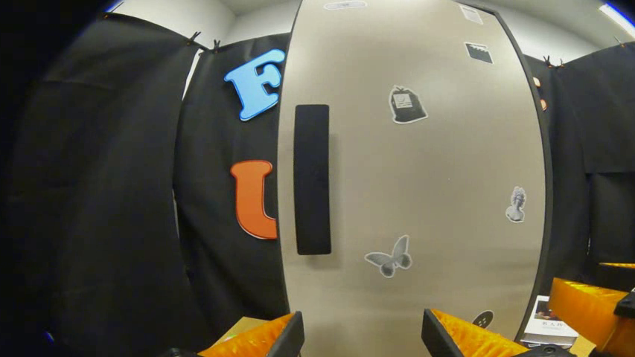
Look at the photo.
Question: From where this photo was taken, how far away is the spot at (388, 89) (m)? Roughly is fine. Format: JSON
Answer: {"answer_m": 0.23}

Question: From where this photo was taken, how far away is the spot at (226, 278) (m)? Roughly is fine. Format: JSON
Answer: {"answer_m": 0.73}

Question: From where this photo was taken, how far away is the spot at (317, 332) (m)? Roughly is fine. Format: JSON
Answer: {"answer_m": 0.20}

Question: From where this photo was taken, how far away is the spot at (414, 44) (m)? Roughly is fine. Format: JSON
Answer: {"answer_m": 0.24}

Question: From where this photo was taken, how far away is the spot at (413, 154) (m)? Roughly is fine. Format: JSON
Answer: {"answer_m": 0.22}

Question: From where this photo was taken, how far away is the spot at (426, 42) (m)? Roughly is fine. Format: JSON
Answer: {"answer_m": 0.24}

